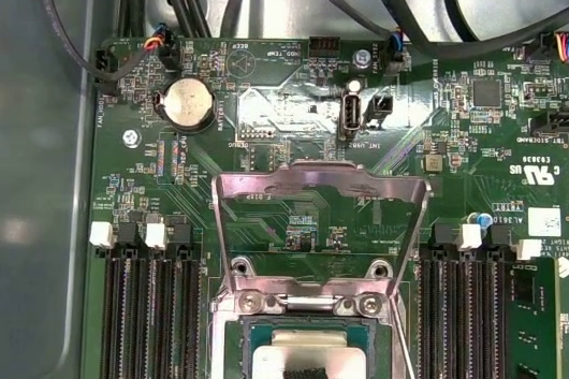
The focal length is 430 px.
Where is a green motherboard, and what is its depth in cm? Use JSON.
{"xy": [514, 139], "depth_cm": 17.4}
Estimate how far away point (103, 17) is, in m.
0.184
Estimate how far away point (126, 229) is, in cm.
15.5
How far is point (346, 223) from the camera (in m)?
0.172
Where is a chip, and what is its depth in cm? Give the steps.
Pixel: (485, 89)
Edge pixels: (472, 93), (500, 93)
Span in pixels = 500 − 472 = 28 px
Physical span ≈ 1.2 cm
Depth = focal length × physical span / span in pixels = 430 × 1.2 / 28 = 18.4 cm
